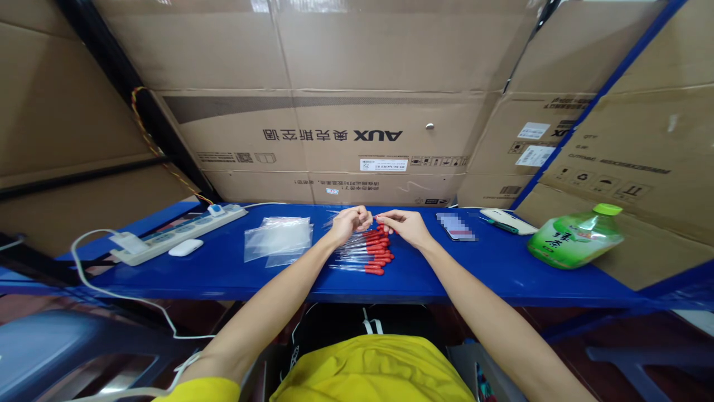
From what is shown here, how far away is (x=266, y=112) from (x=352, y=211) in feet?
1.331

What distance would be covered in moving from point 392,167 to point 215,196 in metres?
0.671

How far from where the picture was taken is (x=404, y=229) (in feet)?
1.281

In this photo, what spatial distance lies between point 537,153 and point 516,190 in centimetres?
17.3

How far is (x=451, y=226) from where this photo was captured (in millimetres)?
555

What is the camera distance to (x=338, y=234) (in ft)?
1.242

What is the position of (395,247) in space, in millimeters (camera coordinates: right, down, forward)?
(86, 154, 464)

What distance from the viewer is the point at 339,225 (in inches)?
15.11

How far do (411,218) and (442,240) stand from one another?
0.188 m

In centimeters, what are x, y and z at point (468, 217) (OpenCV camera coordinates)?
(36.1, 6.5, 60.5)

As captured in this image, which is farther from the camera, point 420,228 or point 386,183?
point 386,183

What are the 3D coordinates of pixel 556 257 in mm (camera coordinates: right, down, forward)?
(440, 164, 402)

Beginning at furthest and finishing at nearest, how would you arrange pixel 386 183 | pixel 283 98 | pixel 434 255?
pixel 386 183 > pixel 283 98 > pixel 434 255

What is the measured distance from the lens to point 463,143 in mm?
504

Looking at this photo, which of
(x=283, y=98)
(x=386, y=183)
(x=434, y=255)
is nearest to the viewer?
(x=434, y=255)

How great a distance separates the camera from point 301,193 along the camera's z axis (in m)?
0.646

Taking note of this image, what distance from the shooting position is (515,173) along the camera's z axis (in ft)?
1.959

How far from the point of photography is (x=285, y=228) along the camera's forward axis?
518 millimetres

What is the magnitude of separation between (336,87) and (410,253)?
0.557 metres

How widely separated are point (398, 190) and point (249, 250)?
496 mm

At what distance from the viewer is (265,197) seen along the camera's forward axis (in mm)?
664
